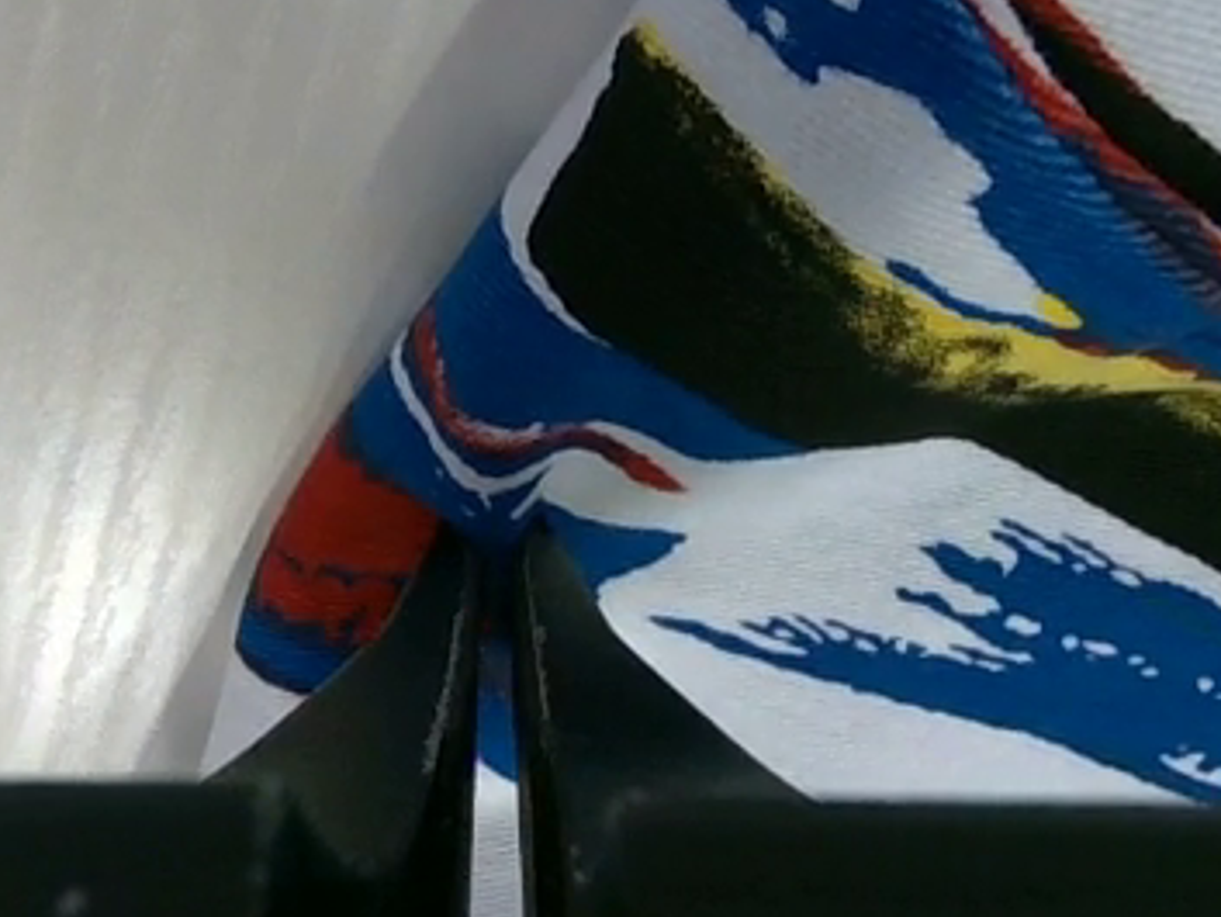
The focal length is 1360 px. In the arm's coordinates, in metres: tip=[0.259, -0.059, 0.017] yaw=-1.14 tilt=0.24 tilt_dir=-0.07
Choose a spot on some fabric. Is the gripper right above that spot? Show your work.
Fabric: pixel (1039, 330)
Going straight down, the gripper lands at: (485, 520)
Gap right in the picture ≈ 0.051 m
Gap up in the picture ≈ 0.033 m
Picture right, in the arm's axes = (cos(yaw), sin(yaw)) = (cos(-1.14), sin(-1.14)) = (0.418, -0.909)
Picture up, in the arm's axes = (-sin(yaw), cos(yaw)) = (0.909, 0.418)
Move = gap right · picture right + gap up · picture up = 0.051 · (0.418, -0.909) + 0.033 · (0.909, 0.418) = (0.051, -0.033) m
Target = tip + move = (0.259, -0.059) + (0.051, -0.033) = (0.310, -0.092) m
Length of the move = √(0.051² + (-0.033)²) = 0.061 m
Lined up (within 0.02 m)? 0.061 ≥ 0.02, so no
